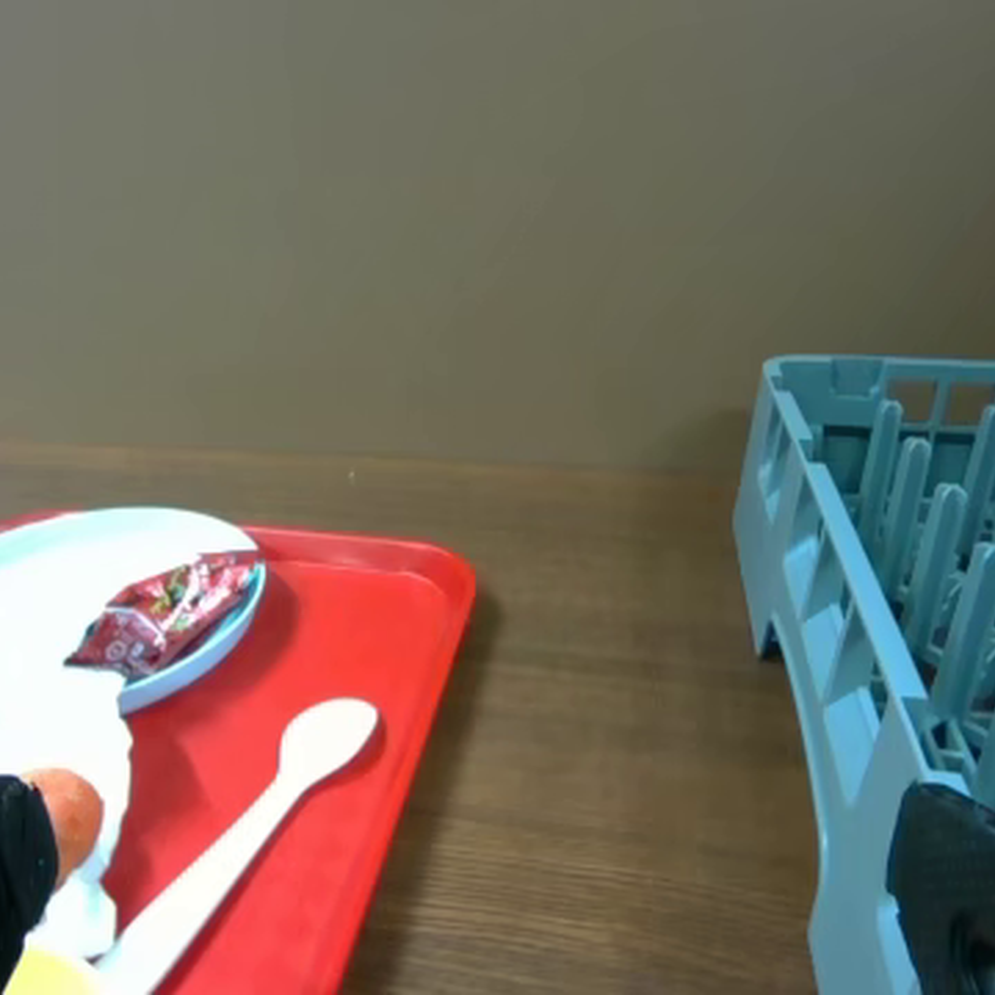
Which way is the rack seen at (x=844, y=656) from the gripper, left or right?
Right, judging by the image.

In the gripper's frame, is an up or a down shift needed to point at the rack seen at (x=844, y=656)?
Move the gripper down.

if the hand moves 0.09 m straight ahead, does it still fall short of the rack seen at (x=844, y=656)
Yes.

